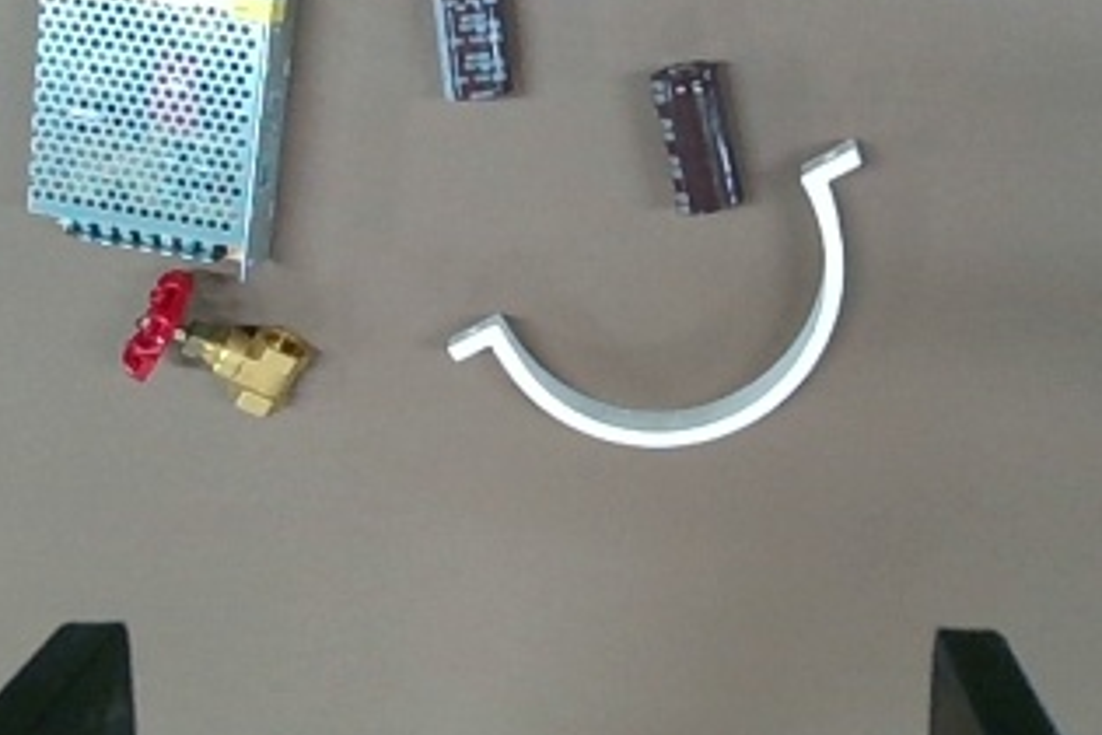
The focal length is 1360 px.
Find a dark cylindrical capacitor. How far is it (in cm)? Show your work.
Pixel: (687, 89)
Edges: (684, 65), (707, 210)
Span in the image = √((707 - 684)² + (210 - 65)²) = 147 px
Actual span ≈ 6.2 cm
Distance = focal length · actual span / span in the image = 1360 · 6.2 / 147 = 57.4 cm
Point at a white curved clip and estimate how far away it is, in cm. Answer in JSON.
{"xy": [648, 428], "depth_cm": 60.7}
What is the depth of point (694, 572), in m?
0.64
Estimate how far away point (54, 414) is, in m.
0.64
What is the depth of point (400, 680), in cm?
66.0
